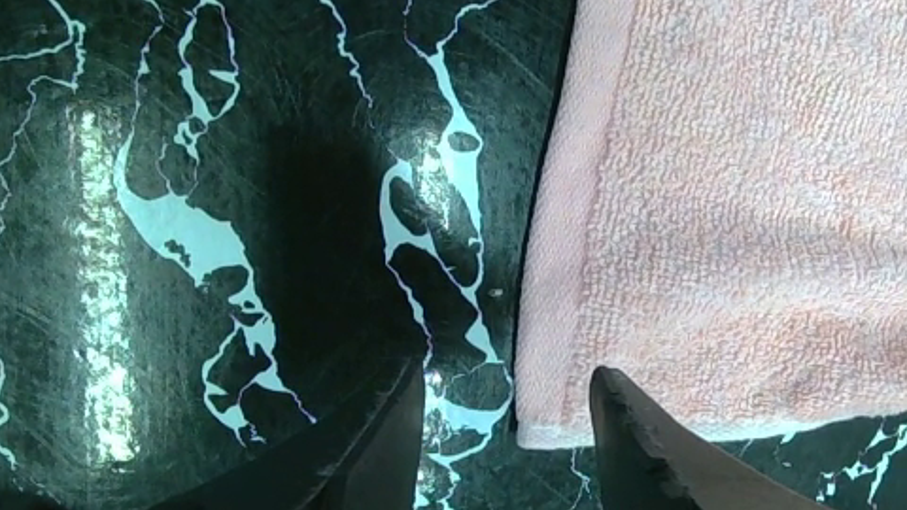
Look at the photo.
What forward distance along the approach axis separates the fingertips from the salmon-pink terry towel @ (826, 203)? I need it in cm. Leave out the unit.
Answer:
6.9
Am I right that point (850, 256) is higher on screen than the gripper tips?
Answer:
yes
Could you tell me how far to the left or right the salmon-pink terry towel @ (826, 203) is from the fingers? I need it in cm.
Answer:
8.7 right
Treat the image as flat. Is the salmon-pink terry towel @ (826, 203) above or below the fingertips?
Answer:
above
